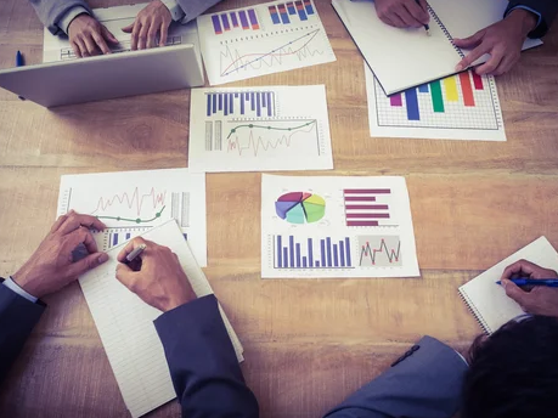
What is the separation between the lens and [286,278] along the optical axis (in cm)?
90

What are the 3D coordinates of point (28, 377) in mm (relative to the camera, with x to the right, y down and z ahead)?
(-500, 336, 828)

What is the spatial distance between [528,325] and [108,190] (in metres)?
0.85

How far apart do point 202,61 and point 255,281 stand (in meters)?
0.57

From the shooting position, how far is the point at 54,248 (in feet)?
2.81

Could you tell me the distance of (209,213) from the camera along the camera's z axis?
37.2 inches

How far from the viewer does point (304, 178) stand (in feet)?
3.20

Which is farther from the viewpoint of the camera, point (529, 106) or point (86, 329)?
point (529, 106)

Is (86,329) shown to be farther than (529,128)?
No

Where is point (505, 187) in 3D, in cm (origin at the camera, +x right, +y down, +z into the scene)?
(51, -5, 100)

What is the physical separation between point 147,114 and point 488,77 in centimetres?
85

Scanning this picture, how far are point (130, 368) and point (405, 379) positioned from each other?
0.53 m

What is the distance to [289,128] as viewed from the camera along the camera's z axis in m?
1.02

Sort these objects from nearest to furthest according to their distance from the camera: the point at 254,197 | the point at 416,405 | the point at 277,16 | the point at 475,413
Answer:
the point at 475,413 → the point at 416,405 → the point at 254,197 → the point at 277,16

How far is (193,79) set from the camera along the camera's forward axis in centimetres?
101

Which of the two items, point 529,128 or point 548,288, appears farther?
point 529,128

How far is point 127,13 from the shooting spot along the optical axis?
1111 mm

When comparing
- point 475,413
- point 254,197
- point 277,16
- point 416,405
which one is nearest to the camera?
point 475,413

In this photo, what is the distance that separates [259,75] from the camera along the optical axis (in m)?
1.06

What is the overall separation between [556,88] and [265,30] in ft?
2.43

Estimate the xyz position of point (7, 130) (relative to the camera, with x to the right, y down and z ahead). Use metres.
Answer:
(-0.66, -0.19, 1.01)

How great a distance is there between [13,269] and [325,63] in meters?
0.87

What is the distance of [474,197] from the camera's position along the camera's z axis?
0.98m
